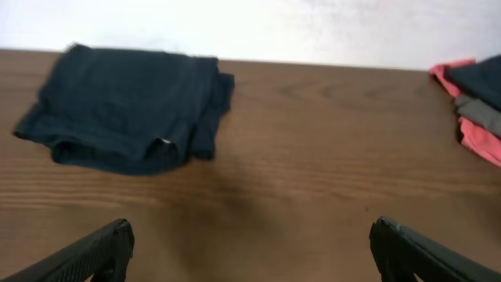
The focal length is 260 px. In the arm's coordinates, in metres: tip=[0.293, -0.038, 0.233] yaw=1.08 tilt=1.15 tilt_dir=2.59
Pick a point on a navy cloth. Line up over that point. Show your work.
Navy cloth: at (124, 116)
Spot straight below the gripper: below the picture
Offset right in the picture ≈ -0.174 m
Offset up in the picture ≈ 0.249 m
Picture right, in the arm's axes = (cos(yaw), sin(yaw)) = (cos(1.08), sin(1.08)) = (0.471, 0.882)
Picture up, in the arm's axes = (-sin(yaw), cos(yaw)) = (-0.882, 0.471)
Move = offset right · picture right + offset up · picture up = -0.174 · (0.471, 0.882) + 0.249 · (-0.882, 0.471) = (-0.302, -0.036) m
New position = tip + move = (0.293, -0.038) + (-0.302, -0.036) = (-0.009, -0.074) m
Distance to move = √((-0.302)² + (-0.036)²) = 0.304 m
Lined up to begin with (within 0.02 m)? 0.304 ≥ 0.02, so no
